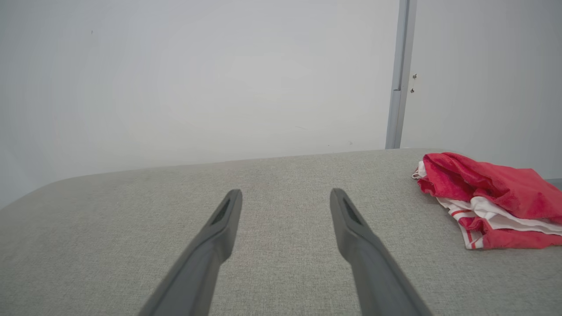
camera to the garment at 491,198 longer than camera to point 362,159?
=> Nope.
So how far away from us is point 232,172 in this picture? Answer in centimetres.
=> Somewhere near 43.7 cm.
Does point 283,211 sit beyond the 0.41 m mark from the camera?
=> Nope.
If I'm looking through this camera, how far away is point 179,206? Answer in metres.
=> That's 0.348 m.
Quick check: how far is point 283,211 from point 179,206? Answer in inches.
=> About 6.8 in, straight-line.
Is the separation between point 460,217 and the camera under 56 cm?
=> Yep.
